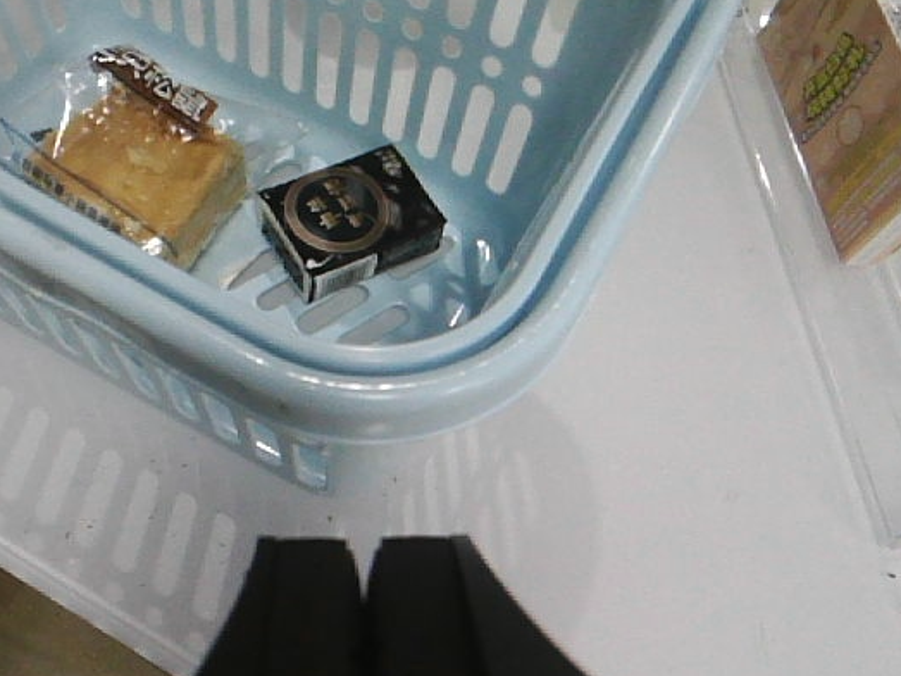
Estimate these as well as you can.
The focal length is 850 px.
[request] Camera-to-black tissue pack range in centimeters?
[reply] 39.7
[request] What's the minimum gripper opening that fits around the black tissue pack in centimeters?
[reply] 7.8
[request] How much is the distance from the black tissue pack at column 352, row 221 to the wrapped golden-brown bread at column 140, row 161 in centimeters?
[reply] 9.9
